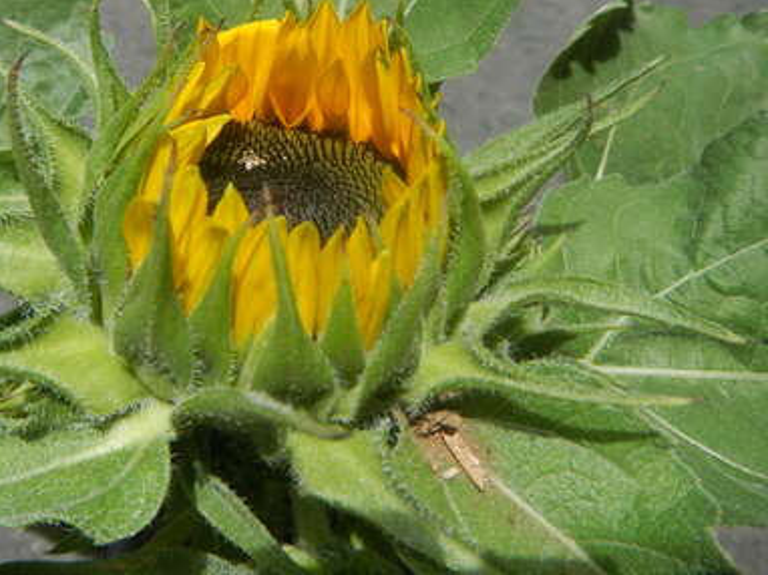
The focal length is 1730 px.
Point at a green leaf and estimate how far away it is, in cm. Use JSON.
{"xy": [592, 302], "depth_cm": 36.3}
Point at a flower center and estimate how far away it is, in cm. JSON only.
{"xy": [296, 175], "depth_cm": 40.3}
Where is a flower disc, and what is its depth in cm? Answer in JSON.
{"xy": [294, 167], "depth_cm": 40.7}
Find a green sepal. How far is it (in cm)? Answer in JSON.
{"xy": [511, 380], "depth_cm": 35.2}
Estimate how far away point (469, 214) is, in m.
0.36
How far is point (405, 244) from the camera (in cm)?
36.1
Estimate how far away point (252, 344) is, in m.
0.35
